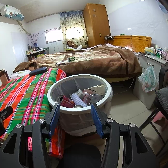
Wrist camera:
range to the plaid-covered table at (25, 95): 27.3 centimetres
range to the surface at (92, 19): 163.5 centimetres
range to the white foam sleeve at (78, 100): 31.5 centimetres
